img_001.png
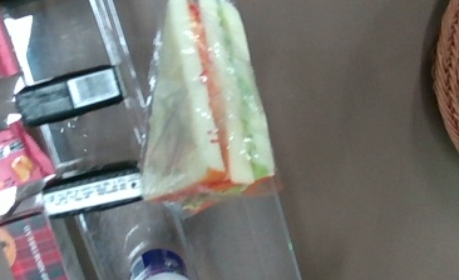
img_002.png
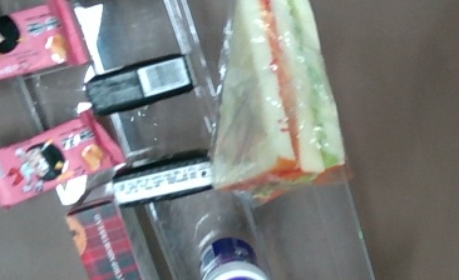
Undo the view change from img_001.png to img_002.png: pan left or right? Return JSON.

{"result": "right"}

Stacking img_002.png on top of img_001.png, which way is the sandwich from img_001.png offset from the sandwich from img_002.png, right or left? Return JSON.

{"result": "left"}

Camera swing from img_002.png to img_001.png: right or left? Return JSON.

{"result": "right"}

